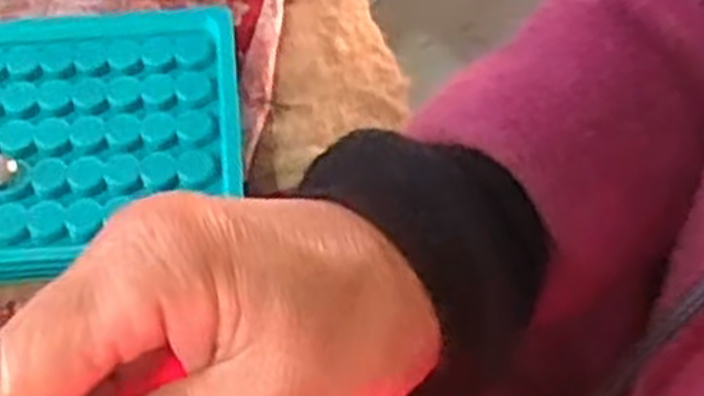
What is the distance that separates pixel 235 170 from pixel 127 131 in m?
0.038

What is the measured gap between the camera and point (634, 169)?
0.308 meters

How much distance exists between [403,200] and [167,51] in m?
0.130

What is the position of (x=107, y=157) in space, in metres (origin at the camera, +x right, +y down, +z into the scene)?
(-0.079, -0.013, 0.334)

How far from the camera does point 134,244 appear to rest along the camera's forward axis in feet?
0.782

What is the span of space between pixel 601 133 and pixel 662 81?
33 millimetres

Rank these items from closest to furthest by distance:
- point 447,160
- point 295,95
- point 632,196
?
point 447,160
point 632,196
point 295,95

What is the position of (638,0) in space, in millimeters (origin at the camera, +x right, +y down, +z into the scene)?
(90, -62, 329)

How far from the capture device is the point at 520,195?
0.932ft

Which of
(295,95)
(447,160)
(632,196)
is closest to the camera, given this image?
(447,160)

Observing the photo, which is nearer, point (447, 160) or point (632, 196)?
point (447, 160)

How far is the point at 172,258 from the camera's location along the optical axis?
23.7 centimetres

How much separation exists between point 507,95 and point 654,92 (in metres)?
0.045

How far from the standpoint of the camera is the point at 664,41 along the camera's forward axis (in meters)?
0.320

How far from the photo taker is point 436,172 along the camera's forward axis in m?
0.272

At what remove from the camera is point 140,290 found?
0.774ft

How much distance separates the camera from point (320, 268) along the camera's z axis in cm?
24.5

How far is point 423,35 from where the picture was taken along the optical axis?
4.257ft

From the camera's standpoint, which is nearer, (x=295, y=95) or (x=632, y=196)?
(x=632, y=196)

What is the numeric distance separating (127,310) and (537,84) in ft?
0.452

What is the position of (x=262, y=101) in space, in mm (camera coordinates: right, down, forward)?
(-32, -34, 367)

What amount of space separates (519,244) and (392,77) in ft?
0.403
